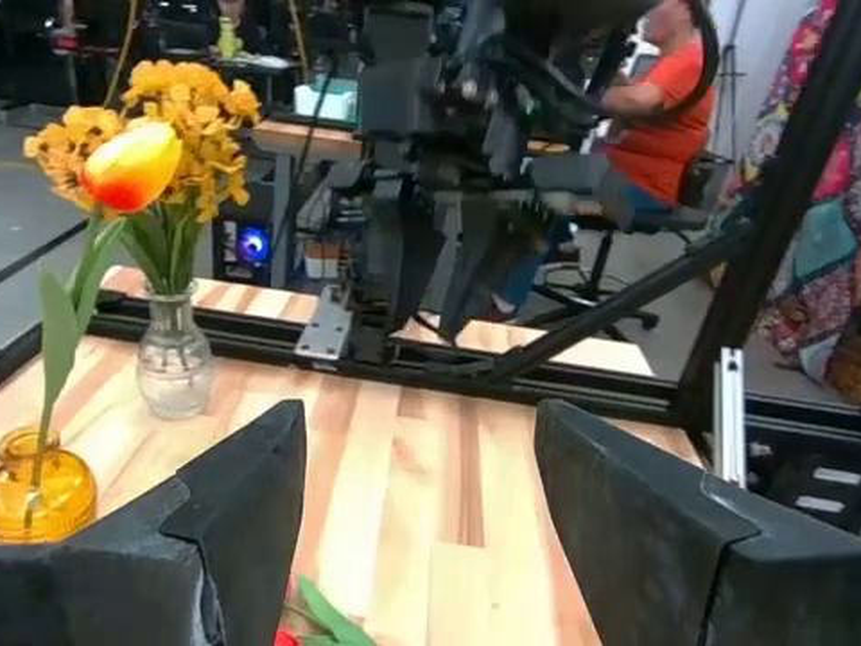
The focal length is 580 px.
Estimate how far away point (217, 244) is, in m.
2.314
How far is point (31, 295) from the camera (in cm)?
250.6
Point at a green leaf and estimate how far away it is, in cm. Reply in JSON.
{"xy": [97, 262], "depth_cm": 30.0}
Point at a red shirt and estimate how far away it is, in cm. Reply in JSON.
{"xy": [652, 153], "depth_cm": 220.2}
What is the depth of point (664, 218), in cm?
233.8
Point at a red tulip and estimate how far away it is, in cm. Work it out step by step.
Pixel: (130, 169)
Opposite edges: (94, 198), (176, 137)
Apparent span = √((176 - 94)² + (198 - 137)²) = 102 px
Physical span ≈ 4.7 cm
Depth = focal length · physical span / apparent span = 580 · 4.7 / 102 = 26.7 cm
